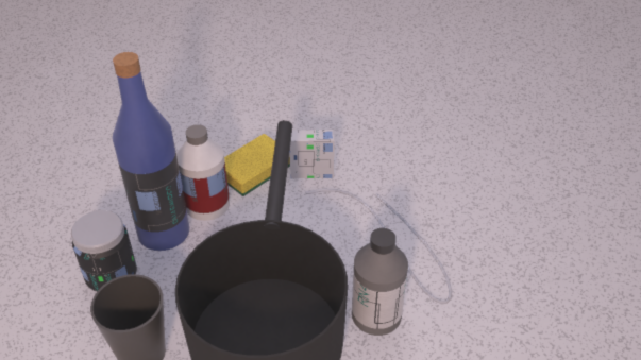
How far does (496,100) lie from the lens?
1.266 m

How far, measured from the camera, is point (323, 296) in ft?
3.086

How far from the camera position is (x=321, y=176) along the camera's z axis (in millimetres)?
1116

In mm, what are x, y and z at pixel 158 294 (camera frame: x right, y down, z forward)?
(-190, 135, 835)

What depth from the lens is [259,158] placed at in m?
1.110

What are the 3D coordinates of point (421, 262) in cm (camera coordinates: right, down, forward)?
(14.0, 11.5, 99.5)

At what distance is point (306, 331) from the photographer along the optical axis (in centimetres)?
90.8

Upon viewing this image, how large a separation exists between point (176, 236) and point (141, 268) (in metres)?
0.065

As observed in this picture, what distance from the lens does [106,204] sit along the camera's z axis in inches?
42.44

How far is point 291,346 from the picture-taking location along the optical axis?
2.926 feet

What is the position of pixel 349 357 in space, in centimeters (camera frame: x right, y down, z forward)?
(3.5, 22.0, 88.6)

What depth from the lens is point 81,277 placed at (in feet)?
3.200

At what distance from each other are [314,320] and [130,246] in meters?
0.262

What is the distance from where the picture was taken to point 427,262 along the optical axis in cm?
99.5

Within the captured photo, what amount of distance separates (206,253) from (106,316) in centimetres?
14.0
